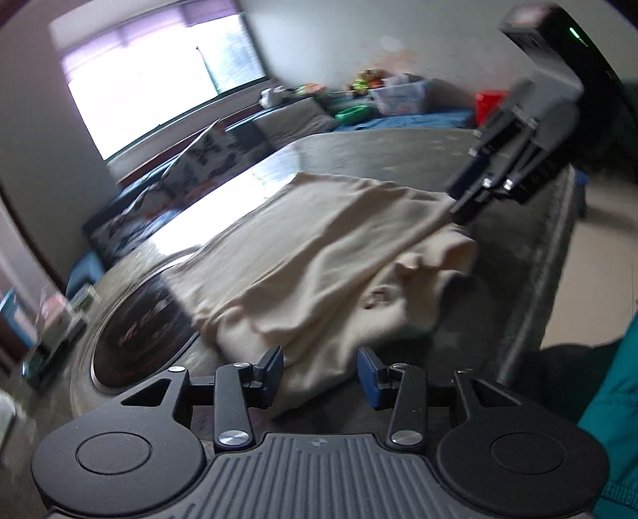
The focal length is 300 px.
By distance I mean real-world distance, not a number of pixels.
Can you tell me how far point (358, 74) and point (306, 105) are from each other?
54.4cm

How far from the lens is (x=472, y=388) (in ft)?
0.26

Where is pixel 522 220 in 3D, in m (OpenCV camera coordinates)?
(0.189, -0.055, 0.224)

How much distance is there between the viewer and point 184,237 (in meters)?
0.48

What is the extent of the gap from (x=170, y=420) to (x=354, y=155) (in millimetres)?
528

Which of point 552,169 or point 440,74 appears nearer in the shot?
point 552,169

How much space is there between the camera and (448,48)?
1425 mm

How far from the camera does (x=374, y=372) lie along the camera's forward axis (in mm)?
103

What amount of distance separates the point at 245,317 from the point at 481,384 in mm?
182

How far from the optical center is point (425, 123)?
156.4 cm

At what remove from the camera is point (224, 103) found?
2512mm

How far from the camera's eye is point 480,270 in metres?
0.20

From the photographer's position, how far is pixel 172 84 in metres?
2.17

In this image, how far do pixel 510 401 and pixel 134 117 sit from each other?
3127 millimetres

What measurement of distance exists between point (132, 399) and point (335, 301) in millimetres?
154

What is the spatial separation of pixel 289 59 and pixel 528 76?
90.27 inches

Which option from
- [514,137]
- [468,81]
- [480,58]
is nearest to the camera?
[514,137]

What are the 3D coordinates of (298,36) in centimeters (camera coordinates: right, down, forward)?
(-20.5, -235.0, 211.1)

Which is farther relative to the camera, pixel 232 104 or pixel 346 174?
pixel 232 104

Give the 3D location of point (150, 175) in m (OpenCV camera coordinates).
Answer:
(-1.220, -0.756, 1.767)

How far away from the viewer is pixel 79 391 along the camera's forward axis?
24.9 centimetres

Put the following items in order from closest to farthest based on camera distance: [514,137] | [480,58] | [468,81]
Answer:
[514,137] → [480,58] → [468,81]

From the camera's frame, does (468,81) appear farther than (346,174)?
Yes
